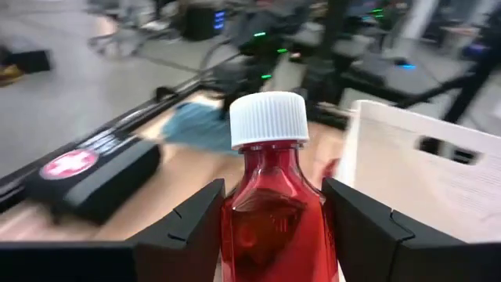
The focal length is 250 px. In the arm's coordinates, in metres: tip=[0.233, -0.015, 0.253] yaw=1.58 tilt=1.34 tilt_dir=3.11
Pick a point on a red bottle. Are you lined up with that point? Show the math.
Red bottle: pixel (277, 242)
Spot straight below the gripper: (276, 187)
Error right in the image ≈ -0.003 m
Error up in the image ≈ -0.031 m
Image right, in the arm's axes = (cos(yaw), sin(yaw)) = (cos(1.58), sin(1.58)) = (-0.009, 1.000)
Image up, in the arm's axes = (-sin(yaw), cos(yaw)) = (-1.000, -0.009)
Move = error right × image right + error up × image up = -0.003 × (-0.009, 1.000) + (-0.031) × (-1.000, -0.009) = (0.031, -0.003) m
Goal = tip + move = (0.233, -0.015) + (0.031, -0.003) = (0.264, -0.018) m
Distance to move = √(0.031² + (-0.003)²) = 0.031 m
Lined up (within 0.02 m)? 0.031 ≥ 0.02, so no
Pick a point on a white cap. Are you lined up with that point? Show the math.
White cap: pixel (267, 113)
Spot straight below the gripper: (276, 187)
Error right in the image ≈ -0.011 m
Error up in the image ≈ -0.002 m
Image right, in the arm's axes = (cos(yaw), sin(yaw)) = (cos(1.58), sin(1.58)) = (-0.009, 1.000)
Image up, in the arm's axes = (-sin(yaw), cos(yaw)) = (-1.000, -0.009)
Move = error right × image right + error up × image up = -0.011 × (-0.009, 1.000) + (-0.002) × (-1.000, -0.009) = (0.002, -0.011) m
Goal = tip + move = (0.233, -0.015) + (0.002, -0.011) = (0.235, -0.026) m
Distance to move = √(0.002² + (-0.011)²) = 0.011 m
Lined up (within 0.02 m)? 0.011 < 0.02, so yes
